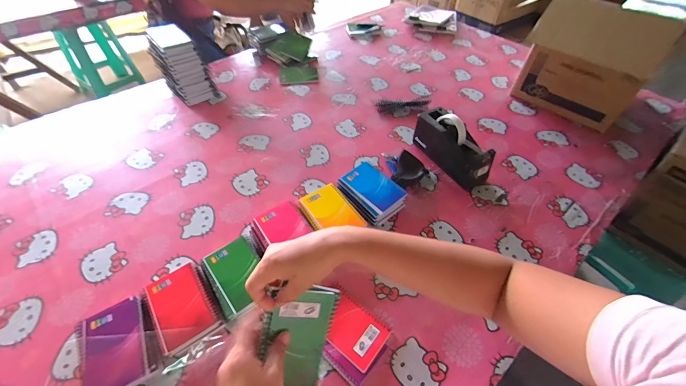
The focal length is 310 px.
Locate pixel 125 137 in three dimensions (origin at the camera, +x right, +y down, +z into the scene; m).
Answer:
(-0.591, -0.152, 0.843)

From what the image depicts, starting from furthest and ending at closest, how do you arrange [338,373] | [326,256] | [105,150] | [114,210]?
[105,150] → [114,210] → [338,373] → [326,256]

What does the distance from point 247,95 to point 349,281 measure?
27.46 inches

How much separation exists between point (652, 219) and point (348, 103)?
2.932ft

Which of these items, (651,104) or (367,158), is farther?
(651,104)

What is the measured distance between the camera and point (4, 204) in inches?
26.81

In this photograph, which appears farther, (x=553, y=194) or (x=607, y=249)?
(x=607, y=249)

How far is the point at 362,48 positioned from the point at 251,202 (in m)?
0.817

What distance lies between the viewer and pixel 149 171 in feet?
2.462

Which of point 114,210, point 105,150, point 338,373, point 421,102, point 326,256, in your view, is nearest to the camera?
point 326,256

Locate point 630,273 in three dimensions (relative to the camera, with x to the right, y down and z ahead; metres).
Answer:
(0.888, 0.249, 0.957)

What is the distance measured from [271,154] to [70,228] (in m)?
0.448

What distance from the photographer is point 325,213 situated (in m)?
0.629

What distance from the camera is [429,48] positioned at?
1210mm

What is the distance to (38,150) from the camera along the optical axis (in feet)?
2.636

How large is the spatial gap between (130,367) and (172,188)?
383 mm

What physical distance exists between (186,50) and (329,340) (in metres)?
0.829

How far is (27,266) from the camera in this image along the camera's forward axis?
586 mm

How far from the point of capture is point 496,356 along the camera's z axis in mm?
501

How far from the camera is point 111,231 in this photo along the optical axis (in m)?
0.643

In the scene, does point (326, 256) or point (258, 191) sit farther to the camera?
point (258, 191)

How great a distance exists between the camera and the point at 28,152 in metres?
0.794

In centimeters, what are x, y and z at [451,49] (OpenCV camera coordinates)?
(41.5, -55.0, 119.1)
